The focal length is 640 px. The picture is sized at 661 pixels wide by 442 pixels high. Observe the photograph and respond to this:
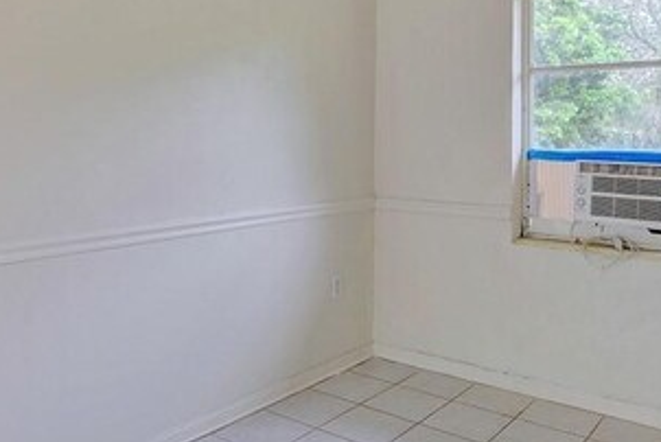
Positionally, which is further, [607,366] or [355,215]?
[355,215]

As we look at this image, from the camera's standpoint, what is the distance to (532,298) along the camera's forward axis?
3.27m

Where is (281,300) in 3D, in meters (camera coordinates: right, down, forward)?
(-0.24, 0.38, 3.24)

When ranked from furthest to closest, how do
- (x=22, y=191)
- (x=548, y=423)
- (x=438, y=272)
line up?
(x=438, y=272) > (x=548, y=423) > (x=22, y=191)

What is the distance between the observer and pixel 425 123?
3.53m

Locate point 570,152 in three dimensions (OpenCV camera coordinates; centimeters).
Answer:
(119, -35, 314)

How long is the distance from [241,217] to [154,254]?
0.50 meters

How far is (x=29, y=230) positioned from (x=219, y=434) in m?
1.24

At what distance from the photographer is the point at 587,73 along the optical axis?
3.04 meters

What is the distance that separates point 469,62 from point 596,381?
1.68 meters

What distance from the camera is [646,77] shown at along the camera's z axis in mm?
2860

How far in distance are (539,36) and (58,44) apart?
7.50 feet

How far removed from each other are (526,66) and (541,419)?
170 centimetres

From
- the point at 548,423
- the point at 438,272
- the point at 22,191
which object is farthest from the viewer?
the point at 438,272

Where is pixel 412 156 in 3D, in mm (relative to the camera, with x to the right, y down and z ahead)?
(469, -377, 3616)

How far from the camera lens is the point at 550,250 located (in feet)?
10.5

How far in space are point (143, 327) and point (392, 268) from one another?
1628mm

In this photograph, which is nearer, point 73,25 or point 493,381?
point 73,25

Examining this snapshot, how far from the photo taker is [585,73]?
3.05 meters

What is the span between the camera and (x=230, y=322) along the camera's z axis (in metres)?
2.98

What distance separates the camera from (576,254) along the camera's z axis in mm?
3114

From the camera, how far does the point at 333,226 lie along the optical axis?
3527 millimetres
